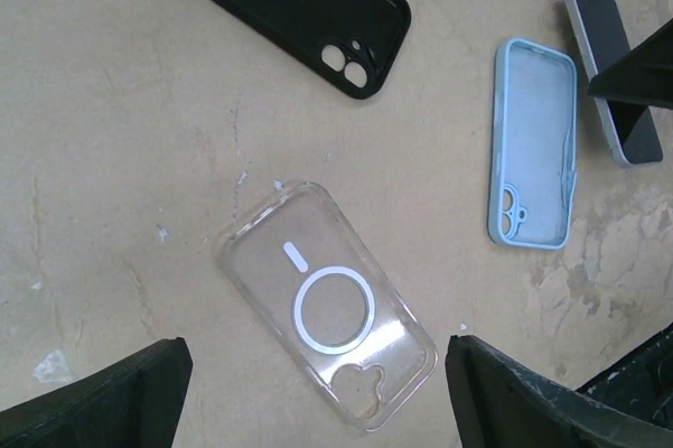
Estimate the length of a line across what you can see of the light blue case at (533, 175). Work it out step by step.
Real size ≈ 15.4 cm
Edge pixels: (530, 247), (539, 44)
Size in pixels = sqrt((539 - 530)^2 + (247 - 44)^2) = 203 px
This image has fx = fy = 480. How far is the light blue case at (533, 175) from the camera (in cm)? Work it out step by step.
Depth = focal length * real size / size in pixels = 480 * 15.4 / 203 = 36.4 cm
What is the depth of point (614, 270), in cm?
41.3
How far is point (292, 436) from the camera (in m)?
0.290
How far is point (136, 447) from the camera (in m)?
0.110
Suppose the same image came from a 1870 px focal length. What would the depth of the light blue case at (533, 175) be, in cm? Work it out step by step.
Depth = focal length * real size / size in pixels = 1870 * 15.4 / 203 = 141.9 cm
